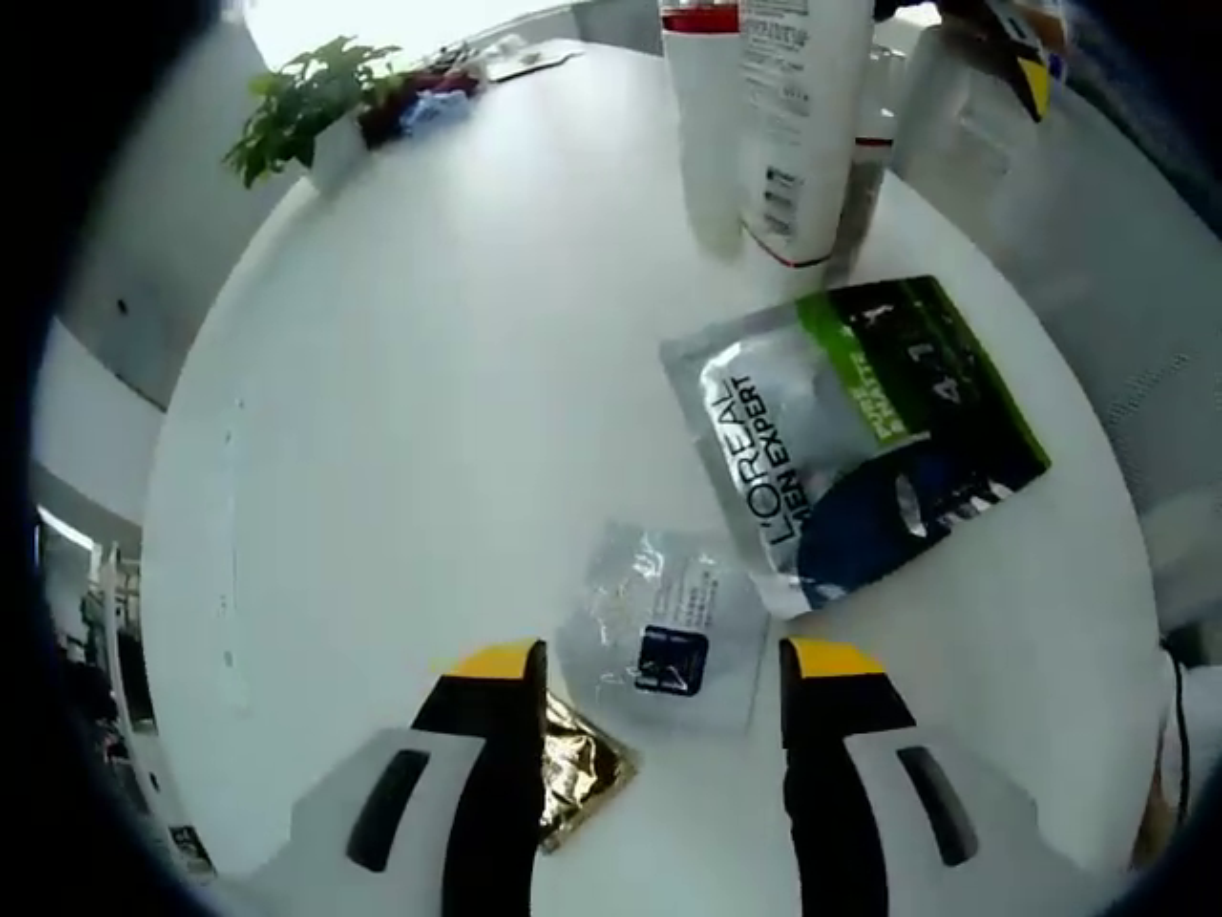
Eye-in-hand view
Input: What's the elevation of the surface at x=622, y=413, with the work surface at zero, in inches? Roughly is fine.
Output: 0
